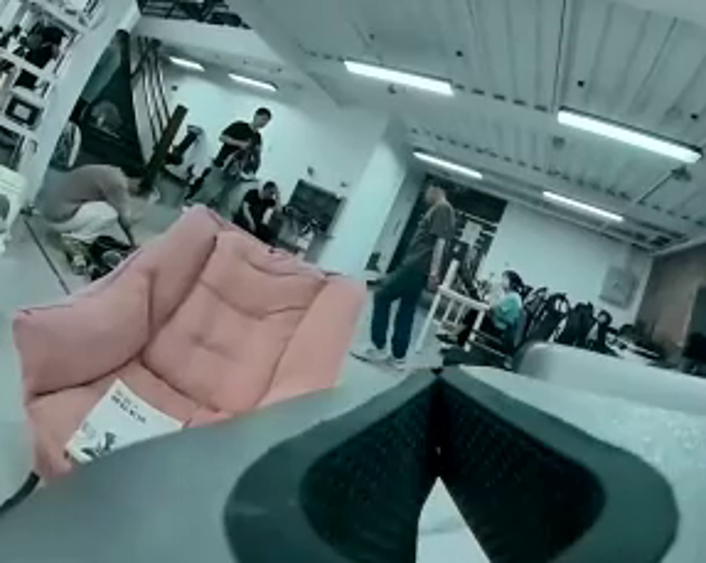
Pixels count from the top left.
Q: From the camera, how far is the point at column 628, row 296?
A: 2.48 m B: 4.19 m C: 1.47 m
A: B
Q: Given the point at column 259, row 360 and the point at column 426, row 178, return the one closer to the camera.
A: the point at column 259, row 360 B: the point at column 426, row 178
A: A
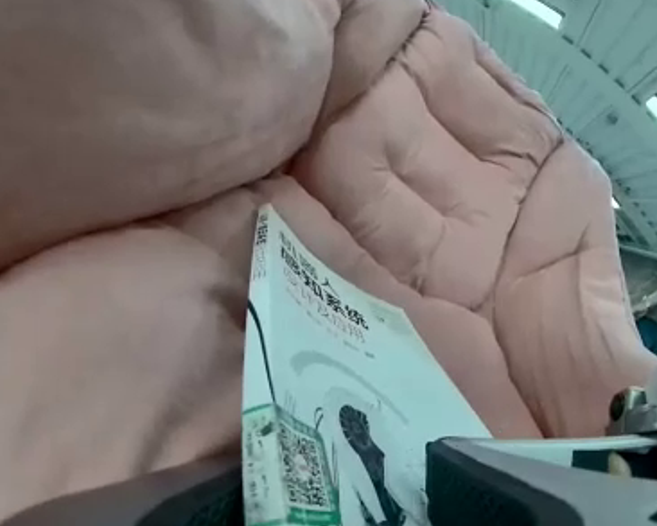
Q: From the camera, how far is the point at column 411, row 70?
A: 0.61 m B: 0.41 m
A: B
Q: Given the point at column 318, row 212 and the point at column 546, row 236, return the one closer to the camera.
A: the point at column 546, row 236 B: the point at column 318, row 212
A: B
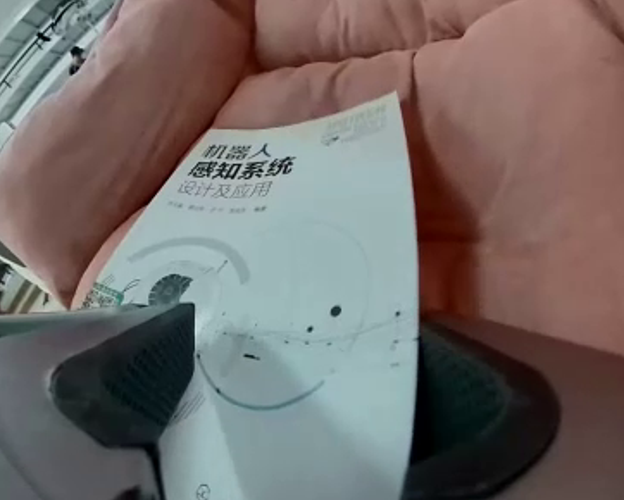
Q: From the camera, how far is the point at column 500, row 116?
A: 0.15 m B: 0.04 m C: 0.08 m D: 0.28 m
A: A
Q: Given the point at column 326, row 47 and the point at column 399, row 25, return the one closer to the camera.
A: the point at column 326, row 47 B: the point at column 399, row 25
A: B
